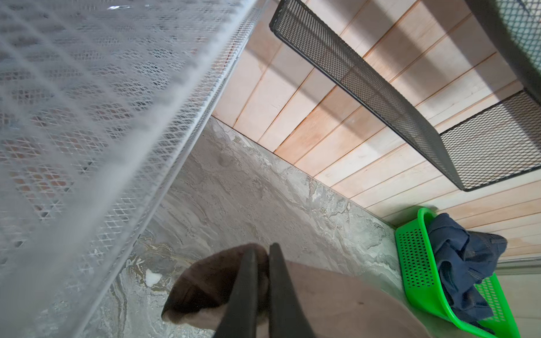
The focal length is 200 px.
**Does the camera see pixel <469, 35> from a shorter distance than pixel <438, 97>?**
yes

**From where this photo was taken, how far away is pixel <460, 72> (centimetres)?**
34.0 cm

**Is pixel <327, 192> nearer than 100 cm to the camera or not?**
yes

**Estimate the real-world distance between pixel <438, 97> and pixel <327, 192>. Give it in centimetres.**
30.3 cm

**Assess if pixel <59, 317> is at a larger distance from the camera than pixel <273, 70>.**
no

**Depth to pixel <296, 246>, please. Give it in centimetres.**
42.3 cm

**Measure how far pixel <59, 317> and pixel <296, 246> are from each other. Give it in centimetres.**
39.8 cm

